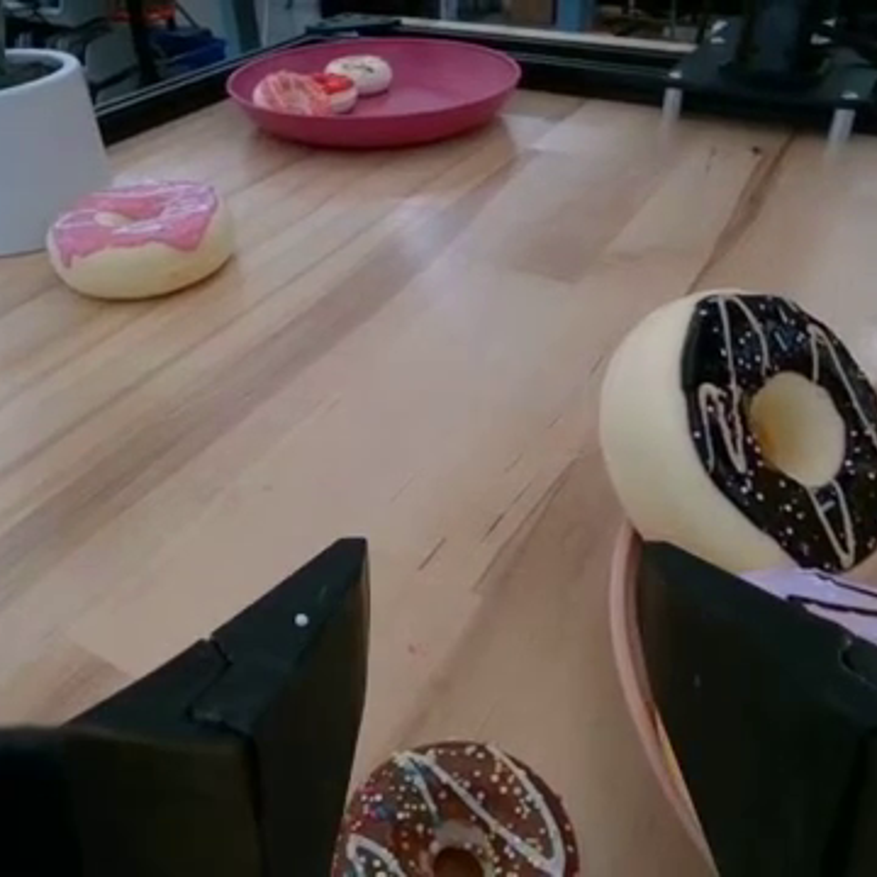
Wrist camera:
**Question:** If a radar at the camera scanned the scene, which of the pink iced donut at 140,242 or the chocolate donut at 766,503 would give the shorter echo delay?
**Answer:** the chocolate donut

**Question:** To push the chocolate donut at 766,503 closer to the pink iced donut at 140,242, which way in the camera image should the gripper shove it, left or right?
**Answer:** left

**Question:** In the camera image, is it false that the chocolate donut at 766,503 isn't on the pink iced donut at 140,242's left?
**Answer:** no

